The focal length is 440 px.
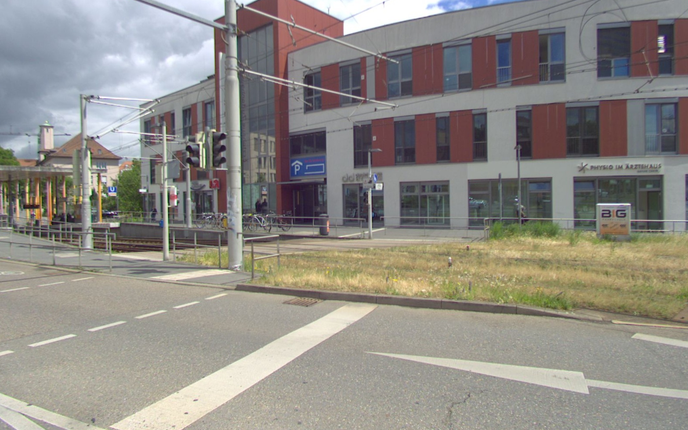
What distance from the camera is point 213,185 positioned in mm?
35122

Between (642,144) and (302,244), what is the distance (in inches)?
729

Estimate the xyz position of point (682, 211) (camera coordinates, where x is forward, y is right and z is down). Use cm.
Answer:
(2351, 1735, -18)

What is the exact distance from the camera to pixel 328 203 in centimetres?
2954

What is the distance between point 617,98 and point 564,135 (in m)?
3.09

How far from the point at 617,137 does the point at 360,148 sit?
46.2 feet

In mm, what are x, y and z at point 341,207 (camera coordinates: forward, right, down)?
(29041, -196, -489)

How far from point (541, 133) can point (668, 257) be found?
13957 mm

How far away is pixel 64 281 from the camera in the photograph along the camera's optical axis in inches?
370

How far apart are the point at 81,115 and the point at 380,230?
16.2 meters

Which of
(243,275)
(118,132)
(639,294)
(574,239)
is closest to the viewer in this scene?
(639,294)

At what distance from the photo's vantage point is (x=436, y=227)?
2152 centimetres

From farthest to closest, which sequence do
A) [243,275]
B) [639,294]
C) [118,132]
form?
[118,132] > [243,275] > [639,294]

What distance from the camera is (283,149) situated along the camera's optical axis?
31.2 meters

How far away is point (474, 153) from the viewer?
2538 centimetres

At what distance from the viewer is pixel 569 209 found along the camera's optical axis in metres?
24.1

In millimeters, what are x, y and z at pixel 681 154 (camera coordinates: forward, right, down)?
(23306, 17249, -3029)

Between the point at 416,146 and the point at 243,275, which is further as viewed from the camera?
the point at 416,146

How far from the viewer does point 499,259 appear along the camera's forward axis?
39.4 feet

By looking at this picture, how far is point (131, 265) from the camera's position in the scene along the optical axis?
12.0 m

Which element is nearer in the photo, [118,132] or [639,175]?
[118,132]

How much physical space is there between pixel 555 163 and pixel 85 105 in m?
22.8

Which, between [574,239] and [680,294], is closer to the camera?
[680,294]
